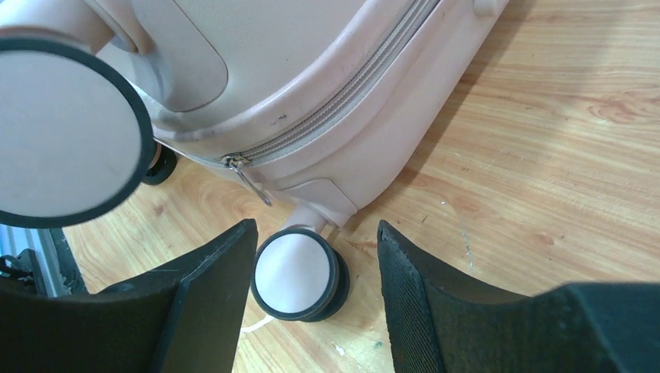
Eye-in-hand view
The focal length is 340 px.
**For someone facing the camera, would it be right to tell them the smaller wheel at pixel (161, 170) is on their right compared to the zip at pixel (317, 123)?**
yes

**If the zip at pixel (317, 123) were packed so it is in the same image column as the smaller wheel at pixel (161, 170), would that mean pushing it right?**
no

